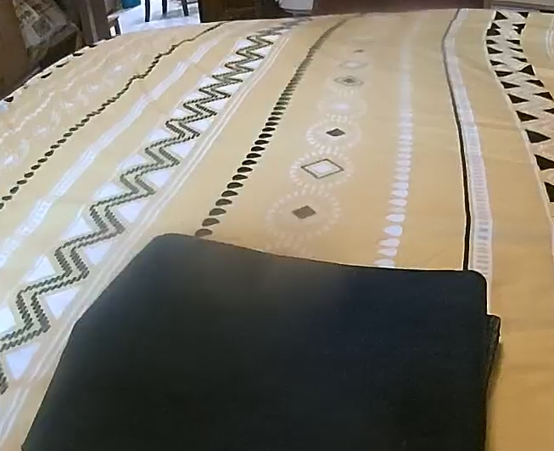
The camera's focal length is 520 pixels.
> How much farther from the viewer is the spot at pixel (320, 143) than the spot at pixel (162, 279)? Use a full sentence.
Subtracting the depth of the spot at pixel (162, 279) from that of the spot at pixel (320, 143) gives 0.250 m.
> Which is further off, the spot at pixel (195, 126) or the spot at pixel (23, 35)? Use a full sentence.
Between the spot at pixel (195, 126) and the spot at pixel (23, 35), the object deeper in the scene is the spot at pixel (23, 35).
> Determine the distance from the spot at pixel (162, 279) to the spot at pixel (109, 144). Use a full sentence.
The estimated distance from the spot at pixel (109, 144) to the spot at pixel (162, 279) is 0.394 m.
